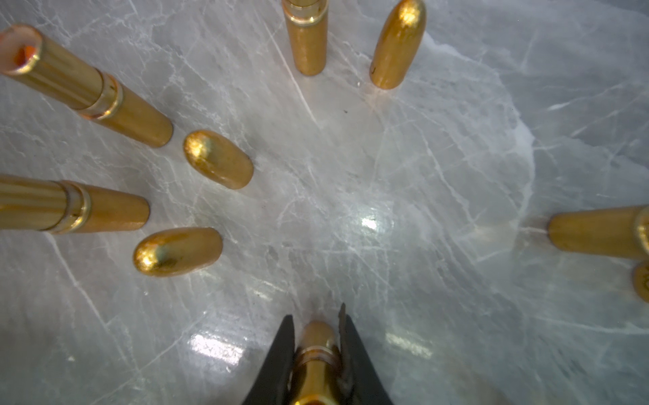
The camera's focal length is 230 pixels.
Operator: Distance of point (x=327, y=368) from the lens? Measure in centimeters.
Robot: Approx. 7.3 cm.
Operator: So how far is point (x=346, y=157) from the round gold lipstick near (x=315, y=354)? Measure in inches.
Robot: Approx. 3.3 in.
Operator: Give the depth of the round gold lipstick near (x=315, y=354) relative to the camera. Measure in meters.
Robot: Approx. 0.078 m.
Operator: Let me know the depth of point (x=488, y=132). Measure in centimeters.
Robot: Approx. 12.0 cm.
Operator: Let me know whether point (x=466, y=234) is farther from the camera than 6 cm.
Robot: Yes.
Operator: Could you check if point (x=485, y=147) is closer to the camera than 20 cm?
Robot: Yes.
